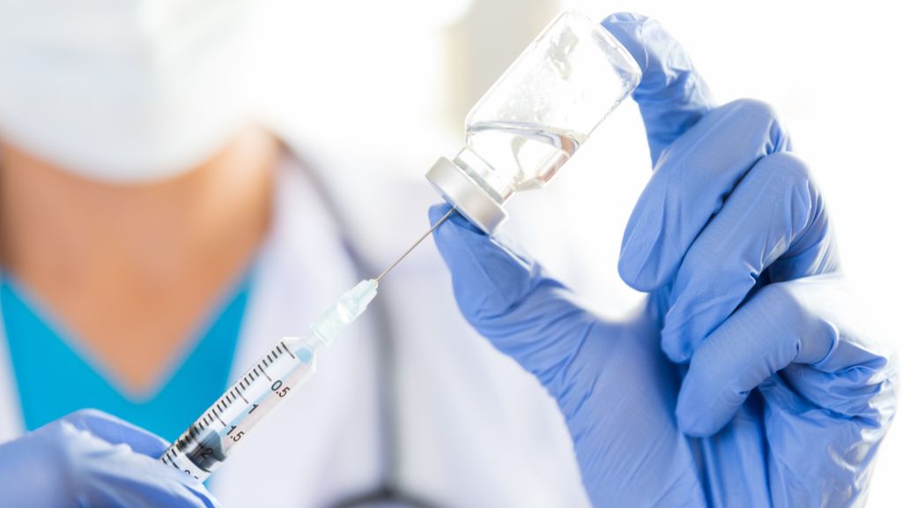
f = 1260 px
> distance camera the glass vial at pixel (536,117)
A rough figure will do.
Roughly 0.28 metres.
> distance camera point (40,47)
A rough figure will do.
Roughly 0.35 metres.
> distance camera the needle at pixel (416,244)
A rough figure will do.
Roughly 0.28 metres.
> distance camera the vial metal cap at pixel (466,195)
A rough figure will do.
Roughly 0.27 metres.
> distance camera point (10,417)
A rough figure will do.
Roughly 0.36 metres.
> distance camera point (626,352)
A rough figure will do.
Roughly 0.30 metres.
